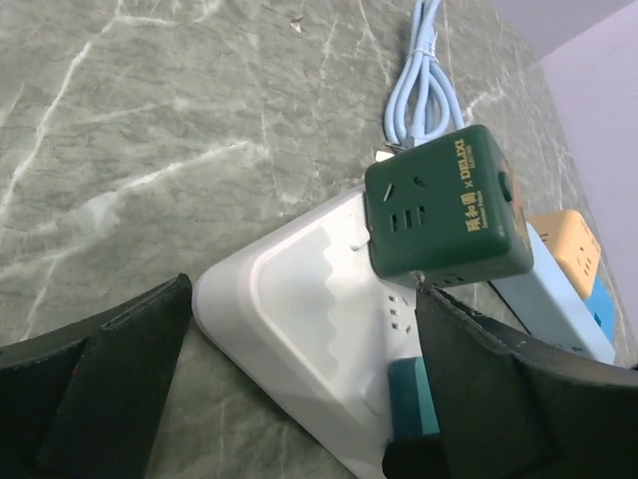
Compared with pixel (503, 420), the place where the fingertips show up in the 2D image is higher.
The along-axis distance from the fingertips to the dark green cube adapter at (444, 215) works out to 2.5 cm.
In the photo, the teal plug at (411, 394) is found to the right of the gripper.
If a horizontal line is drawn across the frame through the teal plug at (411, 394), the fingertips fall above it.
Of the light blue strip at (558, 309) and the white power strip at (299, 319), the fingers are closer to the white power strip.
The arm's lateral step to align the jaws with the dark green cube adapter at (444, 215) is 5.5 cm to the right.
